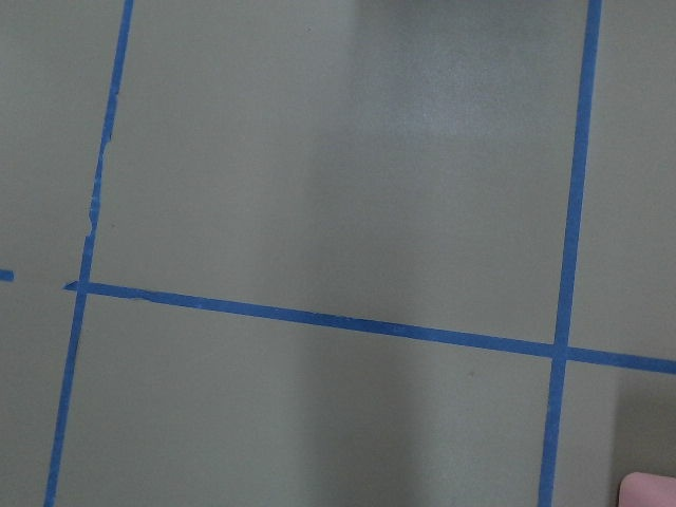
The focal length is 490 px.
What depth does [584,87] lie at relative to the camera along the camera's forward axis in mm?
379

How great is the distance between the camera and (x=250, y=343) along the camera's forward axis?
40.6 cm

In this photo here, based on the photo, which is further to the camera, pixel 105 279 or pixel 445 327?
pixel 105 279

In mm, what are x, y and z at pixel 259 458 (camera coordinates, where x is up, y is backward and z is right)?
(-168, -397, -65)

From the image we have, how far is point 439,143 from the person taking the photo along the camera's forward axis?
0.39 m

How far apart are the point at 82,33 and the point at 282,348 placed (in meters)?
0.35

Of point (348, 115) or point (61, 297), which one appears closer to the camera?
point (348, 115)

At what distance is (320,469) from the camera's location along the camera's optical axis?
0.39 metres

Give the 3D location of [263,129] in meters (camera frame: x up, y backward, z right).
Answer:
(0.105, -0.418, -0.065)

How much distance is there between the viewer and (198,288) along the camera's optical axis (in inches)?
16.40

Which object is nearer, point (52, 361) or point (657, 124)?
point (657, 124)

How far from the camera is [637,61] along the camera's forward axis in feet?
1.23

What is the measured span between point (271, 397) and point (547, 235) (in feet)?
0.83

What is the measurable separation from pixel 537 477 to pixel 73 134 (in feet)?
1.59

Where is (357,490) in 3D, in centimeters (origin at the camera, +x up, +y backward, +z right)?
(-18.7, -38.3, 1.4)

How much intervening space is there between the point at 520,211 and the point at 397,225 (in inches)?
3.74

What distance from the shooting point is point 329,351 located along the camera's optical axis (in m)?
0.40

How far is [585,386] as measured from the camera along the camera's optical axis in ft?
1.19

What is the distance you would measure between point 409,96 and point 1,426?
0.46 m

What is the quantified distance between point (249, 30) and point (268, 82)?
0.05 m

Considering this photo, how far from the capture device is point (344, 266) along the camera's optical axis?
398 millimetres
